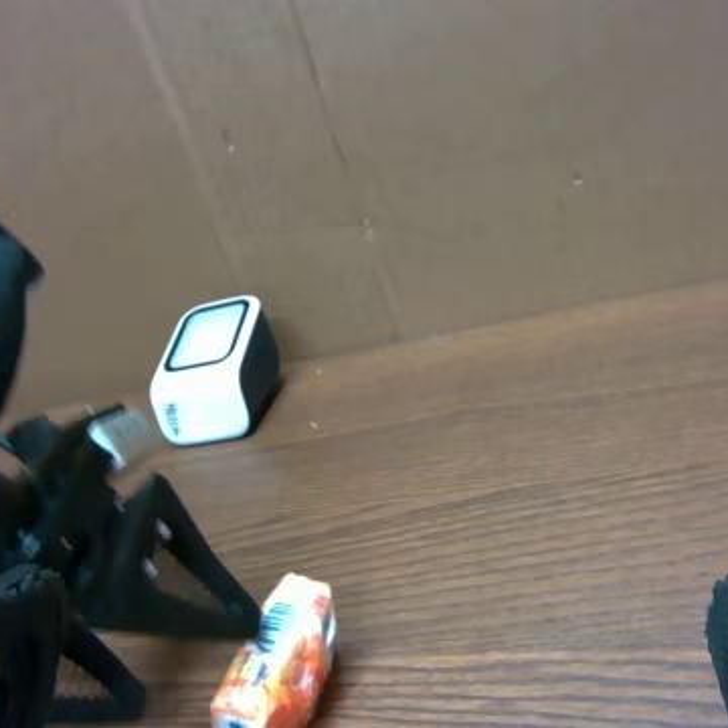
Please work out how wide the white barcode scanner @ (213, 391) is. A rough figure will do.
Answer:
5 inches.
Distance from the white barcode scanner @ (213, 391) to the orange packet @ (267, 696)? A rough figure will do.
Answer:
13 inches.
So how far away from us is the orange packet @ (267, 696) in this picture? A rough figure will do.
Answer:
11 inches.
